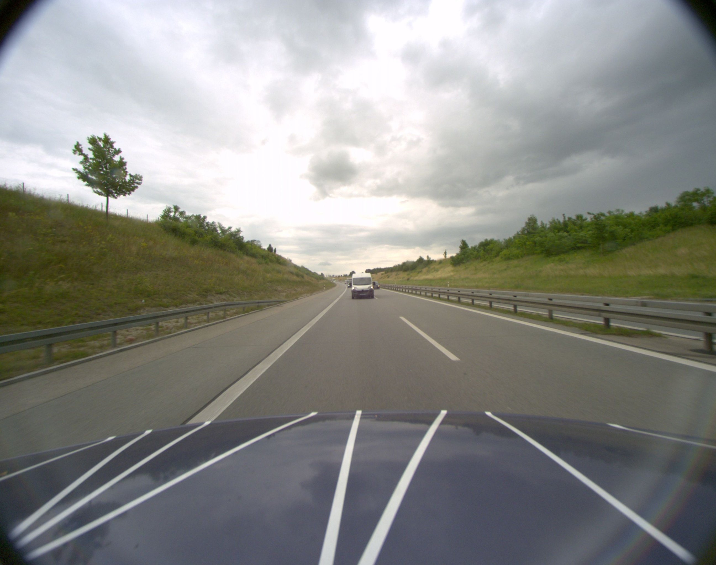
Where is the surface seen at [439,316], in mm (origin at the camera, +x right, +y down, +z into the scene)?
(3503, 1377, 10949)

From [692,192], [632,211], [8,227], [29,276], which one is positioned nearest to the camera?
[29,276]

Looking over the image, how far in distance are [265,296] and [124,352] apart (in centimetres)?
1636

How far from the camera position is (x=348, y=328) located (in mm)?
9052

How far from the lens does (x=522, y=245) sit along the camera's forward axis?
4580 cm

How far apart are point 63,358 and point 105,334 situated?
0.77 meters

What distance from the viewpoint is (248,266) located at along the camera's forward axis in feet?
97.8

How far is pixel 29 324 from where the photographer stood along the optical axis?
23.4 ft

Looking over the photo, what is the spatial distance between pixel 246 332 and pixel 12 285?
7.19 m

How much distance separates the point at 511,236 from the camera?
208 ft

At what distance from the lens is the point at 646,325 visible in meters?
5.68

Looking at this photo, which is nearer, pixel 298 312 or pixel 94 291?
pixel 94 291

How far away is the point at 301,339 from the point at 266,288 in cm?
1996

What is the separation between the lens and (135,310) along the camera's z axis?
10.4 m

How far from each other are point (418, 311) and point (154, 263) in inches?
652

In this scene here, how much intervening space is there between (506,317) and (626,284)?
68.2 feet

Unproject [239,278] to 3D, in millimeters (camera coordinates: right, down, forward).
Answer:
(-11350, -620, 23876)

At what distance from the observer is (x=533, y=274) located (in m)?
35.2

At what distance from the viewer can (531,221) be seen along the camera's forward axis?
185 feet

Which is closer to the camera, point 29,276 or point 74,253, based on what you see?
point 29,276

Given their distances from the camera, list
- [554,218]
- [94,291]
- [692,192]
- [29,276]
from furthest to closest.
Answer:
[554,218] > [692,192] > [94,291] > [29,276]

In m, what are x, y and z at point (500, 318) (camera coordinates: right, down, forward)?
(5.69, 1.35, 10.13)
